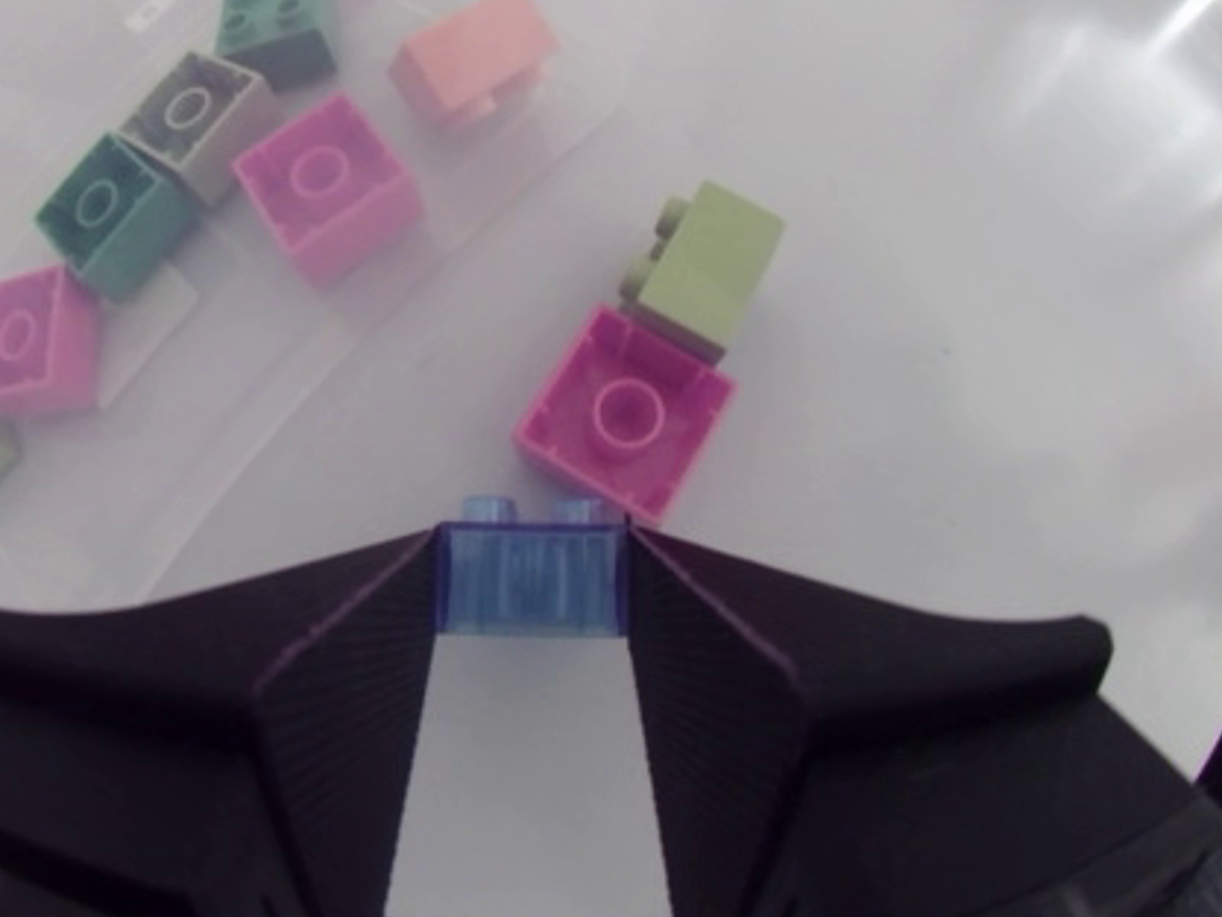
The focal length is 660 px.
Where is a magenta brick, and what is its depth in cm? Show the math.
Location: (619, 423)
Endpoints: (553, 372), (696, 458)
Size in pixels = √((696 − 553)² + (458 − 372)²) = 167 px
Physical size ≈ 3.2 cm
Depth = focal length × physical size ÷ size in pixels = 660 × 3.2 ÷ 167 = 12.6 cm
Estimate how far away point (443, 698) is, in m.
0.126
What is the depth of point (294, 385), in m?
0.146
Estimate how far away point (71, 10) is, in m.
0.196
